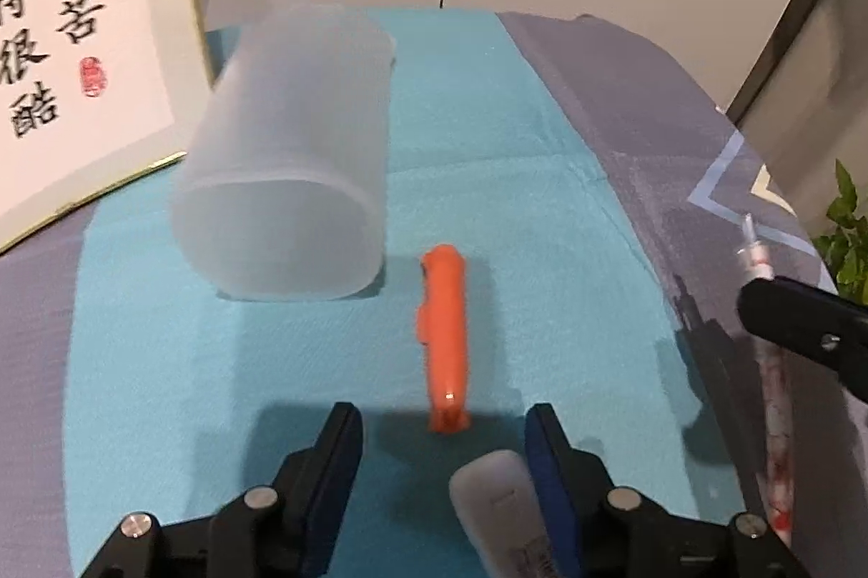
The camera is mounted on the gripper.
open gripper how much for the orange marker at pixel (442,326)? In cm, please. 1.6
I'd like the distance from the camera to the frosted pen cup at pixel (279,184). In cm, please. 10.4
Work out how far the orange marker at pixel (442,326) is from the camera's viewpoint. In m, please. 0.143
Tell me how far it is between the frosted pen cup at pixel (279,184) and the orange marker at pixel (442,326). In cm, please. 6.8
